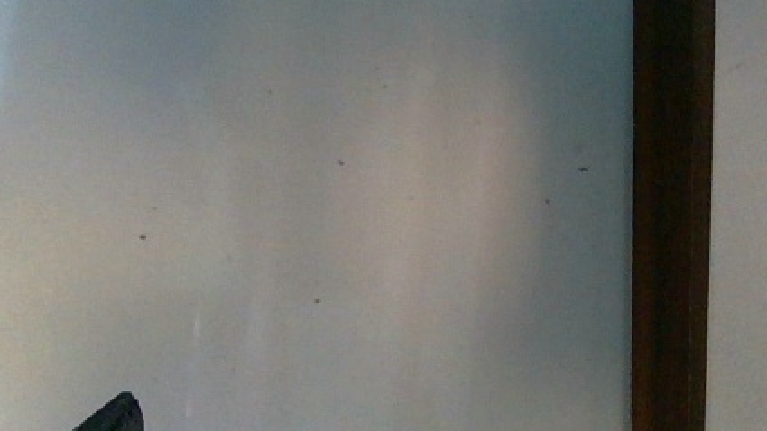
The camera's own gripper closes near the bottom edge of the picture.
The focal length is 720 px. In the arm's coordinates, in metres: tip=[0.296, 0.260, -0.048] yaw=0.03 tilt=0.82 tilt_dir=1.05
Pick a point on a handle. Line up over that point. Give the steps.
Handle: at (764, 267)
Going straight down, the gripper lands at: (180, 383)
Offset right in the picture ≈ 0.020 m
Offset up in the picture ≈ 0.018 m
Picture right, in the arm's axes = (cos(yaw), sin(yaw)) = (cos(0.03), sin(0.03)) = (1.000, 0.030)
Picture up, in the arm's axes = (-sin(yaw), cos(yaw)) = (-0.030, 1.000)
Move = offset right * picture right + offset up * picture up = 0.020 * (1.000, 0.030) + 0.018 * (-0.030, 1.000) = (0.019, 0.019) m
New position = tip + move = (0.296, 0.260) + (0.019, 0.019) = (0.315, 0.279) m
Distance to move = sqrt(0.019^2 + 0.019^2) = 0.027 m
Already lined up (within 0.02 m)? 0.027 >= 0.02, so no
